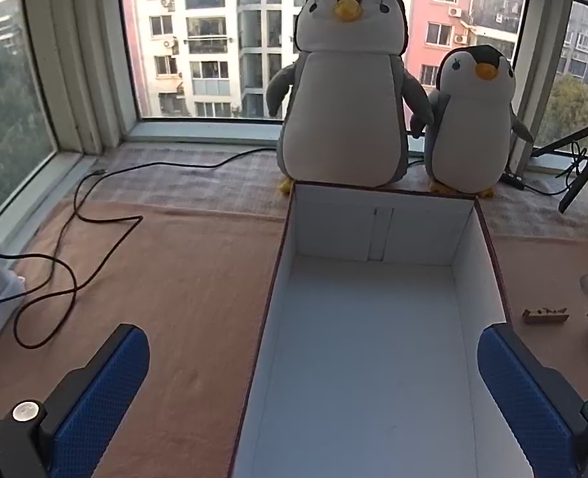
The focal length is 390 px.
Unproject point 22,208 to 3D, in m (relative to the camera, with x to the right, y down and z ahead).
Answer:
(-0.401, -0.037, 0.475)

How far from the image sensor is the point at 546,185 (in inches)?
21.81

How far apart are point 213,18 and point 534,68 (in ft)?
1.64

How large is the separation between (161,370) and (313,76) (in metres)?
0.37

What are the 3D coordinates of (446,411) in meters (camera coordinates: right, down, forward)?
(0.133, 0.156, 0.307)

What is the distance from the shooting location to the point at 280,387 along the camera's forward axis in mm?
331

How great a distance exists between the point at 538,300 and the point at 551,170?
313mm

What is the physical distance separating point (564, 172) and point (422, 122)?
0.28 m

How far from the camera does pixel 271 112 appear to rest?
51.2 centimetres

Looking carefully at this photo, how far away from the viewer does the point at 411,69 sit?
550mm

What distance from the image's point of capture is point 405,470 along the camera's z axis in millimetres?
271

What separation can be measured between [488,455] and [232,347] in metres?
0.25

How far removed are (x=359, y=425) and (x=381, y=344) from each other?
0.286 ft

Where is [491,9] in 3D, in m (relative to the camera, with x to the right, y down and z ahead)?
(0.292, -0.338, 0.455)

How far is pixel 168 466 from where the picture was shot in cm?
27.3

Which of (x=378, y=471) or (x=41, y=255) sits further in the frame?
(x=41, y=255)

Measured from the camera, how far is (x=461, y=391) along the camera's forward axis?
31.9cm

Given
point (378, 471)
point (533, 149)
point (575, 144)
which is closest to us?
point (378, 471)

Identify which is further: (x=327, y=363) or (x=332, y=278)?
(x=332, y=278)

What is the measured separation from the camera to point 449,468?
268 millimetres

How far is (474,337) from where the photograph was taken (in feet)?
1.10

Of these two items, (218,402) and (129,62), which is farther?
(129,62)

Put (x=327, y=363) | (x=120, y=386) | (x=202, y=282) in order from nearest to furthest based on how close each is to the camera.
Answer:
(x=120, y=386) → (x=327, y=363) → (x=202, y=282)
